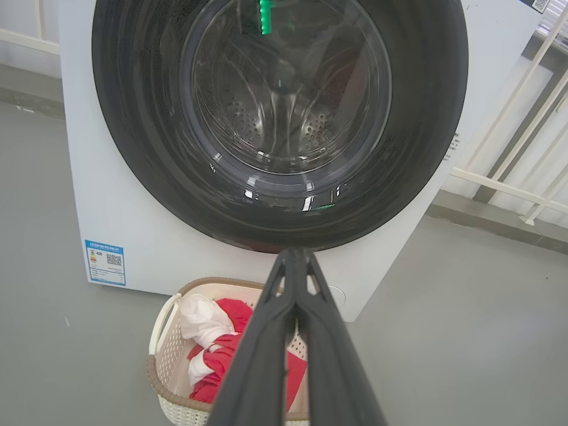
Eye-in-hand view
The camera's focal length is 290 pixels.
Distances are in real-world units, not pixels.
Measure how far the point at (177, 50) and the point at (15, 232) are from each other. Roughly is fine. Spell it out.
six hundred forty-one millimetres

Can you tell how far the point at (177, 50) is from the camera? Roughly is fine. Spell it out.
four hundred four millimetres

In three-dimensional space, how far apart are the point at (535, 251) and the point at (357, 307)? Roughly is fine. Spell it out.
one thousand four hundred seventy-four millimetres

The point at (206, 351) is how far from the point at (529, 93)? Roughly is fine. Spell it out.
one thousand eight hundred ninety-six millimetres

